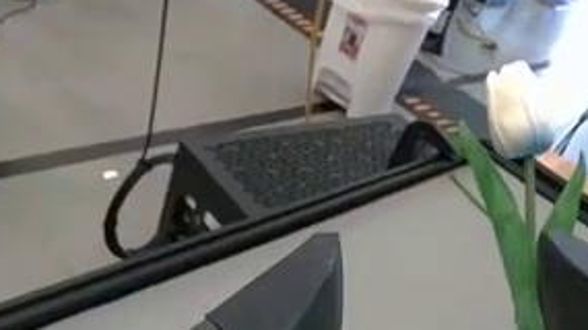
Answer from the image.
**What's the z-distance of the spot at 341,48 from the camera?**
~261 cm.

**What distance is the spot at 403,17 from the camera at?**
~241 cm.

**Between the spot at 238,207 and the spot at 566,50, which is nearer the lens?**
The spot at 238,207.

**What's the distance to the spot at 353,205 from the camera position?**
~69 cm.

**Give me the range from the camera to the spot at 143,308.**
~51 cm.

